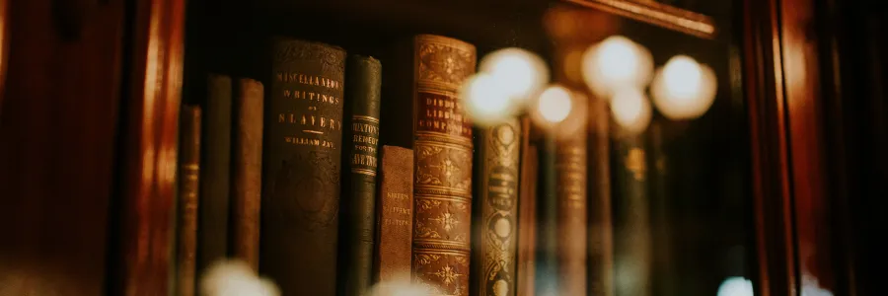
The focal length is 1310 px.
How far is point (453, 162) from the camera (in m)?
0.882
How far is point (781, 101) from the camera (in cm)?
93.6
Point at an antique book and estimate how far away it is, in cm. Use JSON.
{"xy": [215, 173], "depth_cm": 78.8}
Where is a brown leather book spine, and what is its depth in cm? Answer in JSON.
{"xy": [247, 171], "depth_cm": 80.1}
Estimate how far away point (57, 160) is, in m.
0.703
